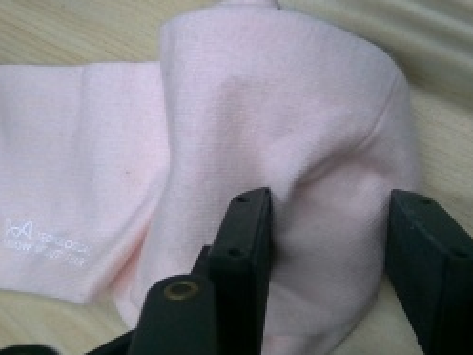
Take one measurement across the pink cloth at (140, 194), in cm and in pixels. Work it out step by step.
Physical span ≈ 8.3 cm
Edges: (112, 293), (192, 13)
Span in pixels = sqrt((192 - 112)^2 + (293 - 13)^2) = 291 px
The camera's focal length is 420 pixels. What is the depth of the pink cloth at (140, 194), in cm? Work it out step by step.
Depth = focal length * physical span / span in pixels = 420 * 8.3 / 291 = 12.0 cm
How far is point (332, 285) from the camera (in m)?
0.095
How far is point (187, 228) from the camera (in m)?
0.101
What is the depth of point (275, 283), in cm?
9.7
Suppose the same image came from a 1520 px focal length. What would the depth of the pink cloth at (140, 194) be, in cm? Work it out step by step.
Depth = focal length * physical span / span in pixels = 1520 * 8.3 / 291 = 43.4 cm
